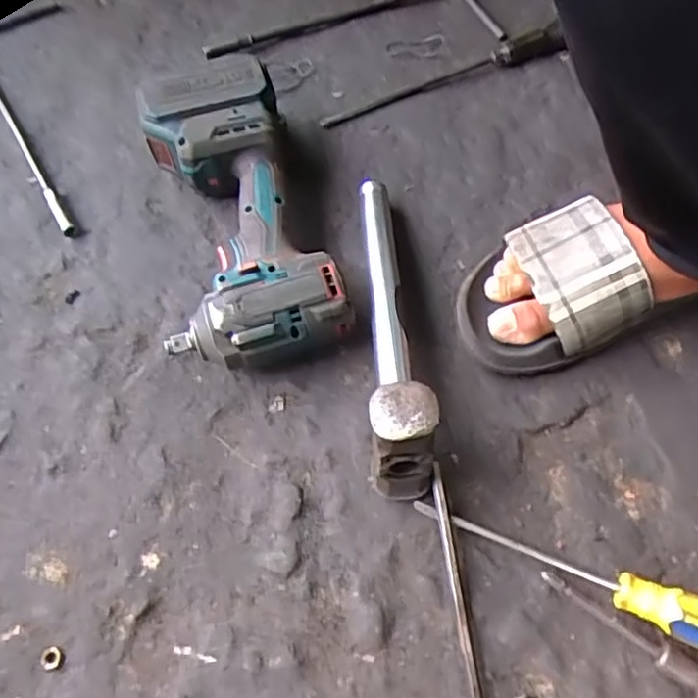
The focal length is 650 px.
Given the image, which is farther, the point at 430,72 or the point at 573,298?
the point at 430,72

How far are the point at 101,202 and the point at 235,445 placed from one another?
262 millimetres

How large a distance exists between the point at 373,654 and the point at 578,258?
1.021 ft

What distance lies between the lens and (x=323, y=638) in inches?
16.90

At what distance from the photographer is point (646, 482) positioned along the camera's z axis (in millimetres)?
469

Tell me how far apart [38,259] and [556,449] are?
1.479 feet

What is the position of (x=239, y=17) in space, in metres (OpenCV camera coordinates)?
(-0.119, -0.362, 0.708)

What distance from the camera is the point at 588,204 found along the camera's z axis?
0.50 metres

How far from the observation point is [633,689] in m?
0.41

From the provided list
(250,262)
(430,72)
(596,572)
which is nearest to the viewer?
(596,572)

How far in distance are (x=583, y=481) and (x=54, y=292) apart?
1.456 feet

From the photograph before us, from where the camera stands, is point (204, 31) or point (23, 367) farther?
point (204, 31)

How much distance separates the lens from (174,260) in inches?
21.55

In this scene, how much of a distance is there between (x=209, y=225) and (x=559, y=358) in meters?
0.31

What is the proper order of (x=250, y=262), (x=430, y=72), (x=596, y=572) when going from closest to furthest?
(x=596, y=572)
(x=250, y=262)
(x=430, y=72)

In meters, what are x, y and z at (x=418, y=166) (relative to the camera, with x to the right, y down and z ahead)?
(0.064, -0.170, 0.603)

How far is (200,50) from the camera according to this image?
641 mm

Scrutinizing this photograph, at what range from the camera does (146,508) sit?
46.0 centimetres

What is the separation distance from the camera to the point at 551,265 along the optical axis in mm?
484

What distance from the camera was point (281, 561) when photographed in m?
0.44

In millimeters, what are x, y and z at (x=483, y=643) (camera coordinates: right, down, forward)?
(88, 192, 422)

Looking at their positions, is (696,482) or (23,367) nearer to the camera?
(696,482)

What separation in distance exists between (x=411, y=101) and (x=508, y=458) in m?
0.36
